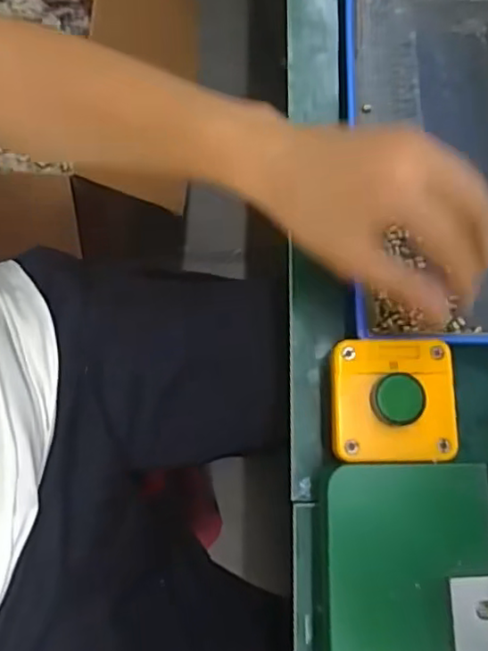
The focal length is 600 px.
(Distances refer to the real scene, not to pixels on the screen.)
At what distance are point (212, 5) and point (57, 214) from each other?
60.6 centimetres

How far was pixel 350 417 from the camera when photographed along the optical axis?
338mm

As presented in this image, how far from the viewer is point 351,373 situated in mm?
341

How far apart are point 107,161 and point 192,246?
49.4cm

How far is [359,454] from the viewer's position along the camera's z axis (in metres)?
0.334

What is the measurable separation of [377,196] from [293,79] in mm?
188

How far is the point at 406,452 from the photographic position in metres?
0.332

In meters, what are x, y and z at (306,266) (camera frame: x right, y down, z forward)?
(0.043, -0.041, 0.400)

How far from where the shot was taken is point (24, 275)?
1.832 ft

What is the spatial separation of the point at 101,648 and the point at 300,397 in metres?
0.268

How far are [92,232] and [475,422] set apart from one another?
614 millimetres

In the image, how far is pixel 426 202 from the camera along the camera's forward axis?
0.966 feet

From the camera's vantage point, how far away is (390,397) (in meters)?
0.327

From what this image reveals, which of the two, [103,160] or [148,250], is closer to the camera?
[103,160]

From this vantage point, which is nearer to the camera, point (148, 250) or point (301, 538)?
point (301, 538)

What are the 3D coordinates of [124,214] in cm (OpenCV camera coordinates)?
(-17.1, -16.5, 87.7)

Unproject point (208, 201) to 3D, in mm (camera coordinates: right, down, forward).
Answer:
(-50, -184, 867)

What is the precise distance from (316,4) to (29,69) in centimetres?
23.2

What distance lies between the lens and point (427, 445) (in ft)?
1.093

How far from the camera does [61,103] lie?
1.208 feet
